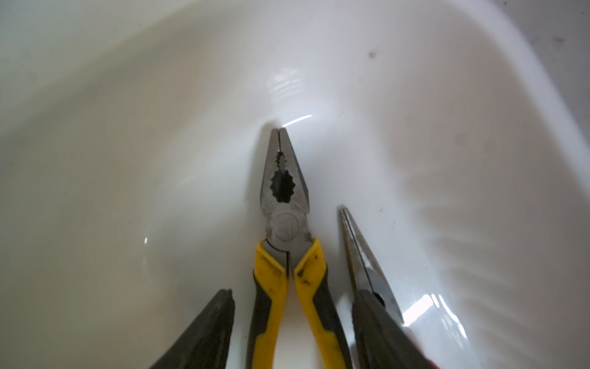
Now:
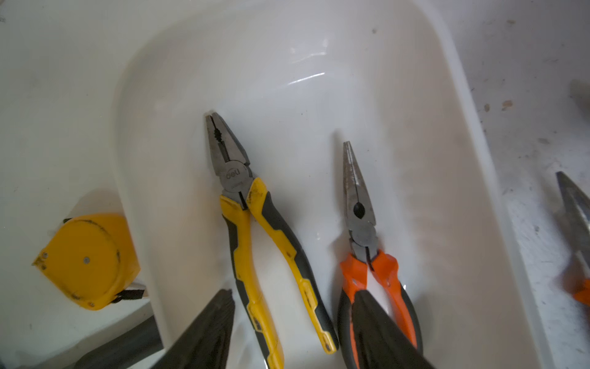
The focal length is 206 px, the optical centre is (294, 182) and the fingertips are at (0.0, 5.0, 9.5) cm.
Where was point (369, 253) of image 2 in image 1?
out of view
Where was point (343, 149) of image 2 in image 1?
[341, 219]
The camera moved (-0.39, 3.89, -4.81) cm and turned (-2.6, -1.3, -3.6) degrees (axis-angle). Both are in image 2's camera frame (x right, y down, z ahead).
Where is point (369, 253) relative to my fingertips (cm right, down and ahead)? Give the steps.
In image 1: out of view, so can't triangulate
Depth by eye ~ 13.9 cm
Right of the camera ~ 5.1 cm
Down from the camera ~ 4.5 cm
Offset = (right, down, depth) - fingertips = (5.1, 4.5, 13.9) - (0.0, 5.0, 9.5) = (5.1, -0.5, 4.4) cm
Is that point where the fingertips would close? no
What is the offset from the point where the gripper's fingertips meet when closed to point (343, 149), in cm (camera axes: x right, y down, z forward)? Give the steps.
In image 1: (341, 219)
Lens distortion: small
Corrected for the turn = (341, 219) rotated by (2.6, 1.3, 3.6) degrees = (343, 213)
Shift in y = 213 - 149 = 64 px
Pixels from centre = 213 - 182 = 31 px
Depth = (focal length * move down - pixels from centre * move ahead) / shift = (206 * 3.89 - 31 * (-4.81)) / 64 = (801.34 - (-149.11)) / 64 = 950.45 / 64 = 14.9 cm
Right of the camera ~ 3.5 cm
Down from the camera ~ -2.2 cm
Offset = (right, down, depth) - fingertips = (3.5, -2.2, 14.9) - (0.0, 5.0, 9.5) = (3.5, -7.2, 5.4) cm
Is that point where the fingertips would close? no
